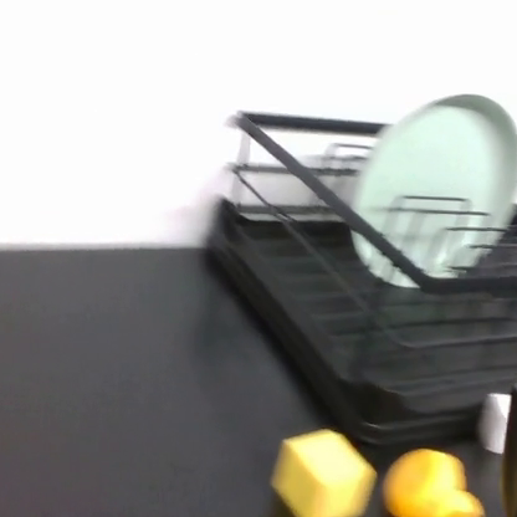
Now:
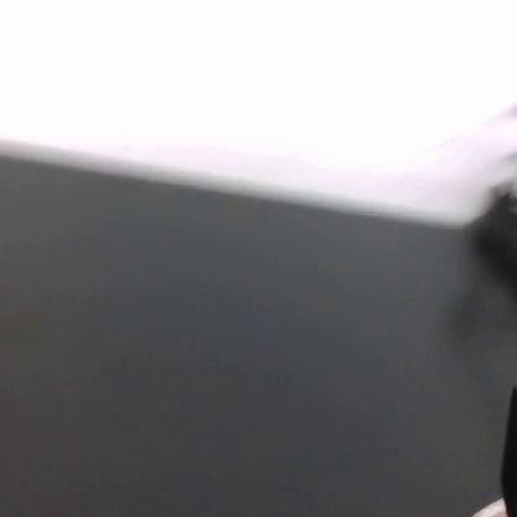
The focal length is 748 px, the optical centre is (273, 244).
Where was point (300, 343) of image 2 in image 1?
[20, 419]
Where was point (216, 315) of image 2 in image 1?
out of view
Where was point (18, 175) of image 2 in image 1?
out of view
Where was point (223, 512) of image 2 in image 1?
out of view
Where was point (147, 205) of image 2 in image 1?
out of view
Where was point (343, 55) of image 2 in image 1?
[39, 99]
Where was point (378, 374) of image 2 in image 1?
[107, 434]
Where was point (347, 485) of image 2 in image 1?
out of view
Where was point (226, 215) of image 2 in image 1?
out of view
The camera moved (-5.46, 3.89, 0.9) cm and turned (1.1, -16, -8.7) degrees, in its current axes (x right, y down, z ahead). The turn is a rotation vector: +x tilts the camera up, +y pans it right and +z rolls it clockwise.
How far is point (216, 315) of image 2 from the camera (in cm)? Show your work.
Same point in image 1: out of view, so can't triangulate
Depth ≈ 48.7 cm
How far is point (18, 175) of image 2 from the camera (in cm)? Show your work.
Same point in image 1: out of view, so can't triangulate
Depth ≈ 58.4 cm
